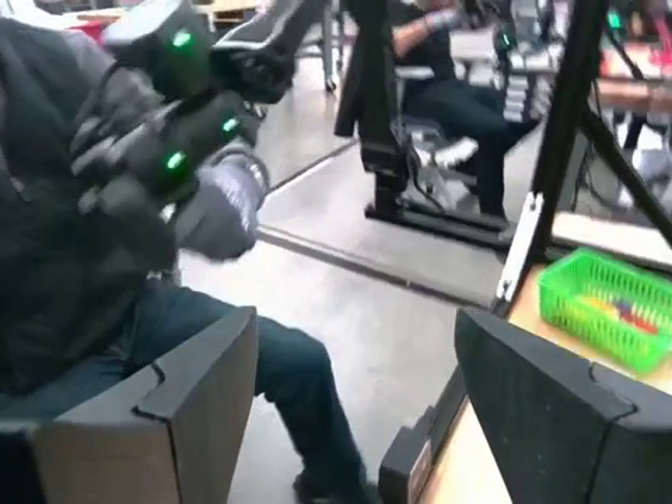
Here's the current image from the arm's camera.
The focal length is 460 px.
**Say the depth of pixel (213, 406).**
7cm

**Say the depth of pixel (549, 385).**
7cm

**Say the depth of pixel (63, 38).**
63cm

